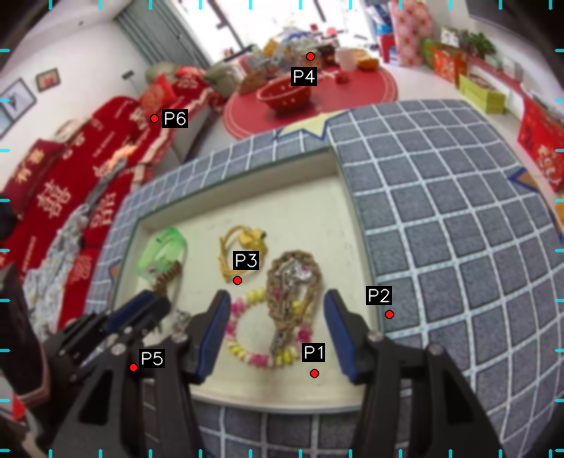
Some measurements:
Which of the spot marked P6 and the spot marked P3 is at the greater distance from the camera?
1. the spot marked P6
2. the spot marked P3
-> 1. the spot marked P6
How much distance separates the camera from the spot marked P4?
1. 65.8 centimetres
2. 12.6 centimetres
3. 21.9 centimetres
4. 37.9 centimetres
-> 1. 65.8 centimetres
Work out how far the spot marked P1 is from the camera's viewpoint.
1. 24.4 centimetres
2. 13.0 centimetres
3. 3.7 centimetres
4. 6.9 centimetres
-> 2. 13.0 centimetres
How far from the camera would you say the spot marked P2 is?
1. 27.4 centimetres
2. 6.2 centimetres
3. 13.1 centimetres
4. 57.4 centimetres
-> 3. 13.1 centimetres
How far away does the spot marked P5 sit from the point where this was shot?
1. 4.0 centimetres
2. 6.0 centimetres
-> 2. 6.0 centimetres
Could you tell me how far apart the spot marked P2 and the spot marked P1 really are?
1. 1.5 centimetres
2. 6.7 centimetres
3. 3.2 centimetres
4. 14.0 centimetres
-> 2. 6.7 centimetres
